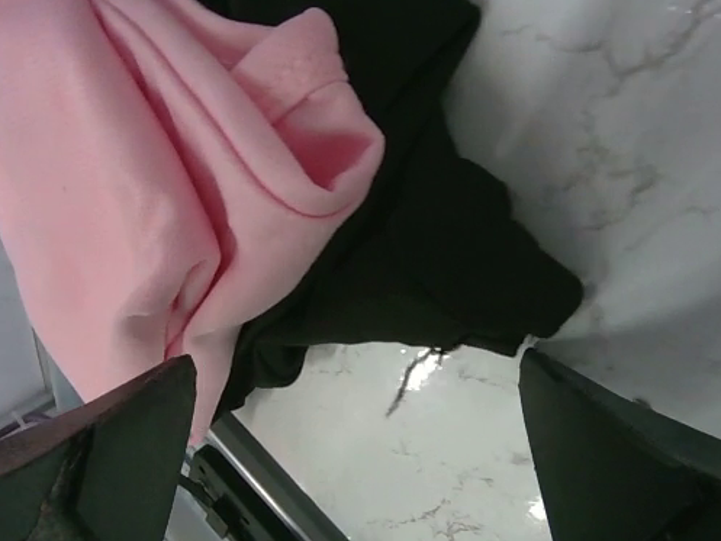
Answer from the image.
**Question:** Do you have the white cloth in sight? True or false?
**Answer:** false

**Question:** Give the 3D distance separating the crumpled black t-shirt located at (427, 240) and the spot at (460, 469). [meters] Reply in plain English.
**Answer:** About 0.101 metres, straight-line.

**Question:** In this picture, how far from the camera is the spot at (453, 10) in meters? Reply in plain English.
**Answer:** Its depth is about 0.118 metres.

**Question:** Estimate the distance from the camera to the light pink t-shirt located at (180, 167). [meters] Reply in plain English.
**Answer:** The depth is 0.129 metres.

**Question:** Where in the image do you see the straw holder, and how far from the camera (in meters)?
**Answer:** I don't see the straw holder anywhere in the frame.

